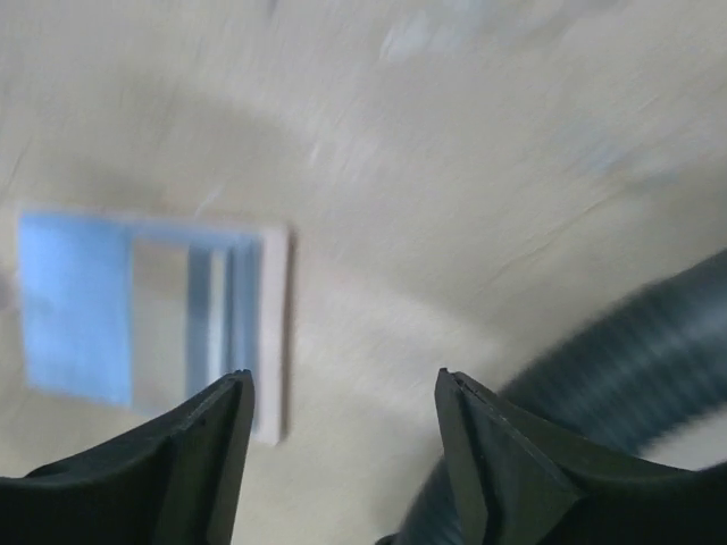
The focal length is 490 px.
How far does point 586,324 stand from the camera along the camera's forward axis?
19.3cm

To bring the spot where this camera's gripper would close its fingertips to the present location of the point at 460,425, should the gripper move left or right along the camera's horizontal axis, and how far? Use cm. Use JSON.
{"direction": "right", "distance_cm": 3.4}

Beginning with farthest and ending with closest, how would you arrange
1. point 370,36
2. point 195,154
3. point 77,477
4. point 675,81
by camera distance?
point 195,154, point 370,36, point 675,81, point 77,477

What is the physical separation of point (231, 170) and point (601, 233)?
158 millimetres

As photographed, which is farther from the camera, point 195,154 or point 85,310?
point 85,310

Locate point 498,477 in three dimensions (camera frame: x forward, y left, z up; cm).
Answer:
(10.7, -2.9, -4.5)

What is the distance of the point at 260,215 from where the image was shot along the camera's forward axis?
22.4 cm

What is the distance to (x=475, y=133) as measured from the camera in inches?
7.66

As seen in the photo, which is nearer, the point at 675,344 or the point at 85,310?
the point at 675,344

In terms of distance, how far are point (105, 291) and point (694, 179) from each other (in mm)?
266

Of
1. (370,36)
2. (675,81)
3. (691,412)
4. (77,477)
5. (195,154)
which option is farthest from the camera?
(195,154)

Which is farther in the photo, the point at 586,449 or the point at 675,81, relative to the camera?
the point at 675,81

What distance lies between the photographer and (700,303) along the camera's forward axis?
0.482 ft

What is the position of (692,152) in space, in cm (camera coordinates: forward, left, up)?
(17.6, -11.6, 4.2)

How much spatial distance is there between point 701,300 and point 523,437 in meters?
0.092

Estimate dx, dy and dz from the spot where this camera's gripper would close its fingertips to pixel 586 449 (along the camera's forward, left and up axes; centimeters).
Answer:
(-6.0, -4.5, 0.7)

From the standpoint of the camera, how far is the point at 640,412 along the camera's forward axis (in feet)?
0.490

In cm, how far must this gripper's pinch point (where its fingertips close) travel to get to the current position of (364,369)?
7.5

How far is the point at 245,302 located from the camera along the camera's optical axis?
231mm

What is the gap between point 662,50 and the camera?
0.571 ft

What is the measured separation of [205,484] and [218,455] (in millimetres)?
12

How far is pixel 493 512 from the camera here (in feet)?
0.365

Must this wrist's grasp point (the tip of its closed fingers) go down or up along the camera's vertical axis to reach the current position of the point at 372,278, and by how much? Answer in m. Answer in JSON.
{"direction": "up", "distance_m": 0.035}

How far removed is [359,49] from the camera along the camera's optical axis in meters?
0.202

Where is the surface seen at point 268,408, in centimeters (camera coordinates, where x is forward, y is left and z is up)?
(23.5, 4.6, -6.5)

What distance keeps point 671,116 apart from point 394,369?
142mm

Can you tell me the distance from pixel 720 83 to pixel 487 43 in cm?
8.1
